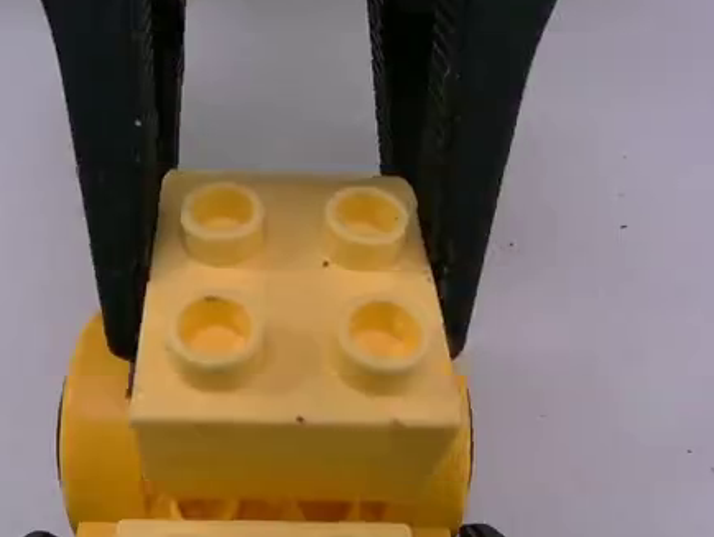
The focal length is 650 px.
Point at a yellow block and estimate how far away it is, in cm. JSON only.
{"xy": [295, 376], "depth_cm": 6.4}
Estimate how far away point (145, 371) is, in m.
0.06
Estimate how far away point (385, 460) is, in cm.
6.7
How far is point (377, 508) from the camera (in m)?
0.08
